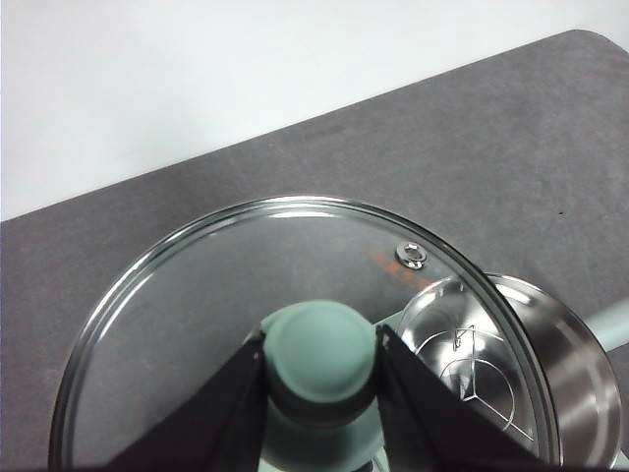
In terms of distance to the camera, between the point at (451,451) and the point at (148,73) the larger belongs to the point at (148,73).
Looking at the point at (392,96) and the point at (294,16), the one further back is the point at (392,96).
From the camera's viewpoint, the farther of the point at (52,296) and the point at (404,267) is the point at (52,296).
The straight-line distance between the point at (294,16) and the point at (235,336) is 42.4 centimeters.
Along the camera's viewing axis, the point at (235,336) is 17.9 centimeters out.
